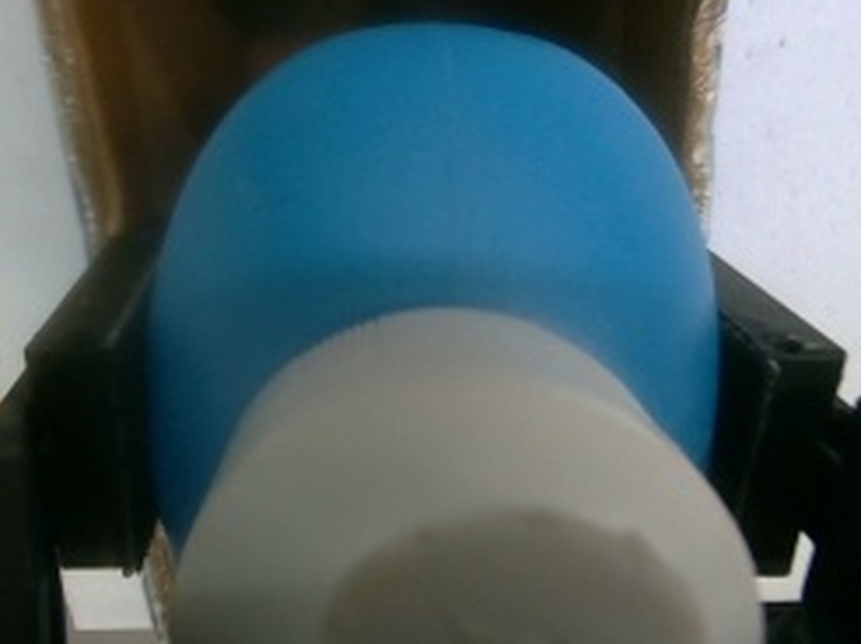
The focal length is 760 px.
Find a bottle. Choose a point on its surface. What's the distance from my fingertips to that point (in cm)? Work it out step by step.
Where the fingertips would meet: at (387, 296), depth ~ 11.4 cm
Bottle: at (498, 470), depth ~ 5.0 cm
Forward = object depth - fingertip depth = 5.0 - 11.4 = -6.4 cm
Right of the fingertips ~ 0.2 cm
Down from the fingertips ~ 0.7 cm
Total distance = sqrt(forward**2 + right**2 + down**2) = sqrt((-6.4)**2 + 0.2**2 + 0.7**2) = 6.4 cm
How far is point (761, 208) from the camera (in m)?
0.275
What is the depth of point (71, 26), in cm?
11.6
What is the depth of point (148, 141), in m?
0.145
